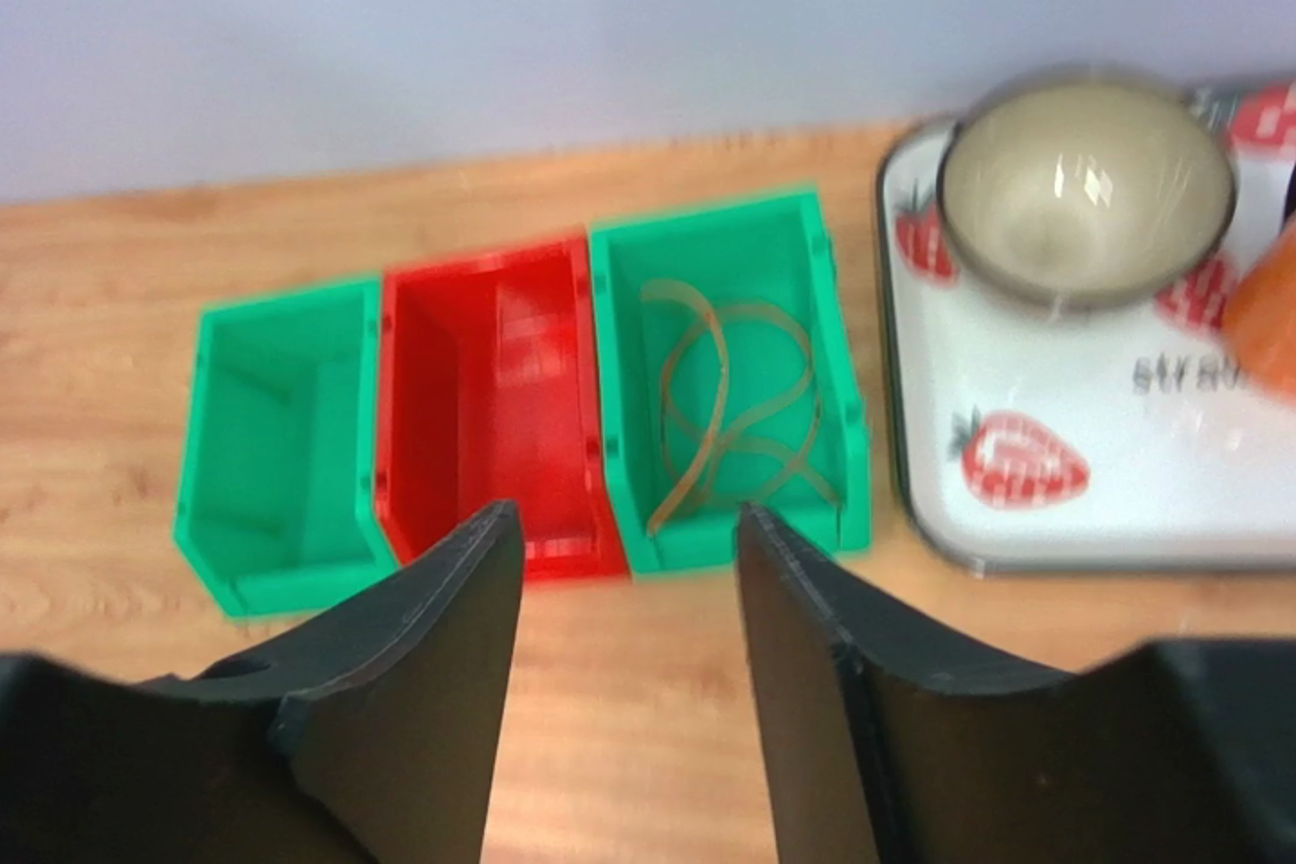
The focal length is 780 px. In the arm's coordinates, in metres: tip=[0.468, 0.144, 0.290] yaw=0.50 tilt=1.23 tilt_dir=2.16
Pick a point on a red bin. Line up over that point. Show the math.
Red bin: at (490, 382)
Spot straight below the gripper: (760, 631)
Gap right in the image ≈ -0.160 m
Gap up in the image ≈ 0.154 m
Image right, in the arm's axes = (cos(yaw), sin(yaw)) = (cos(0.50), sin(0.50)) = (0.878, 0.479)
Image up, in the arm's axes = (-sin(yaw), cos(yaw)) = (-0.479, 0.878)
Move = gap right * image right + gap up * image up = -0.160 * (0.878, 0.479) + 0.154 * (-0.479, 0.878) = (-0.214, 0.059) m
Goal = tip + move = (0.468, 0.144) + (-0.214, 0.059) = (0.254, 0.203) m
Distance to move = sqrt((-0.214)^2 + 0.059^2) = 0.222 m
Lined up before moving (within 0.02 m)? 0.222 >= 0.02, so no
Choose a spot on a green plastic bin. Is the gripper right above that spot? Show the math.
Green plastic bin: at (278, 531)
Spot straight below the gripper: (760, 631)
Gap right in the image ≈ -0.289 m
Gap up in the image ≈ 0.063 m
Image right, in the arm's axes = (cos(yaw), sin(yaw)) = (cos(0.50), sin(0.50)) = (0.878, 0.479)
Image up, in the arm's axes = (-sin(yaw), cos(yaw)) = (-0.479, 0.878)
Move = gap right * image right + gap up * image up = -0.289 * (0.878, 0.479) + 0.063 * (-0.479, 0.878) = (-0.284, -0.083) m
Goal = tip + move = (0.468, 0.144) + (-0.284, -0.083) = (0.184, 0.061) m
Distance to move = sqrt((-0.284)^2 + (-0.083)^2) = 0.296 m
Lined up (within 0.02 m)? 0.296 >= 0.02, so no
